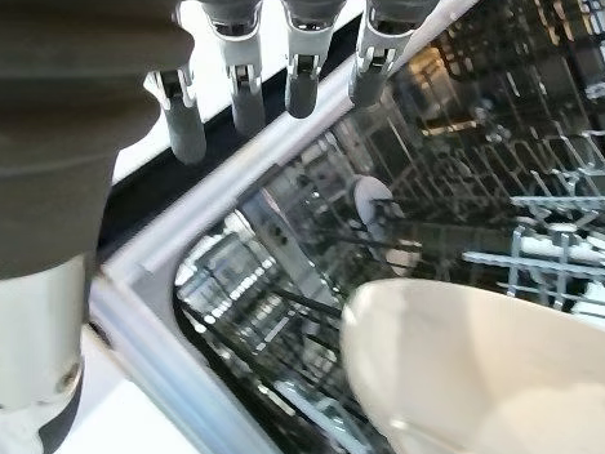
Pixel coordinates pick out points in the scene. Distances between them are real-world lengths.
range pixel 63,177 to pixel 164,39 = 2.6 cm
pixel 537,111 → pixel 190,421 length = 51.7 cm
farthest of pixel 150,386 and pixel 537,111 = pixel 537,111
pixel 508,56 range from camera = 50.5 cm
